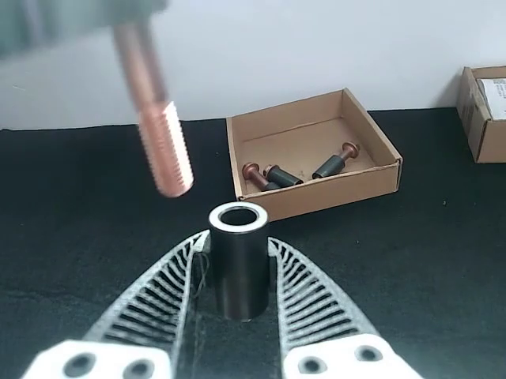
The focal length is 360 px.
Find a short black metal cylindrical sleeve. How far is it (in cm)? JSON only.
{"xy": [240, 273], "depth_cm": 11.3}
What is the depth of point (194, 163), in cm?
45.7
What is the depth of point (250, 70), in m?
0.456
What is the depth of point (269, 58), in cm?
43.9
